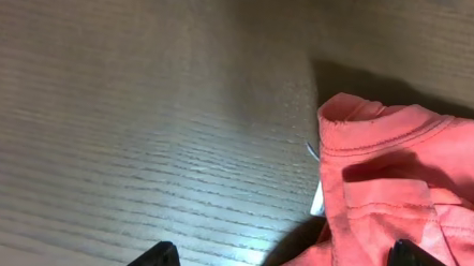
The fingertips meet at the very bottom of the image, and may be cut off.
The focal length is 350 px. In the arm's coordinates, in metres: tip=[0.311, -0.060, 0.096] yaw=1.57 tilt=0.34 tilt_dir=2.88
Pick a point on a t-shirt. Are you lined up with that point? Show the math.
T-shirt: pixel (447, 182)
Where the gripper would land: (265, 170)
Error right in the picture ≈ 0.103 m
Error up in the picture ≈ -0.005 m
Picture right, in the arm's axes = (cos(yaw), sin(yaw)) = (cos(1.57), sin(1.57)) = (0.001, 1.000)
Picture up, in the arm's axes = (-sin(yaw), cos(yaw)) = (-1.000, 0.001)
Move = error right × picture right + error up × picture up = 0.103 × (0.001, 1.000) + (-0.005) × (-1.000, 0.001) = (0.005, 0.103) m
Goal = tip + move = (0.311, -0.060) + (0.005, 0.103) = (0.316, 0.043) m
Distance to move = √(0.005² + 0.103²) = 0.103 m
Lined up (within 0.02 m)? 0.103 ≥ 0.02, so no
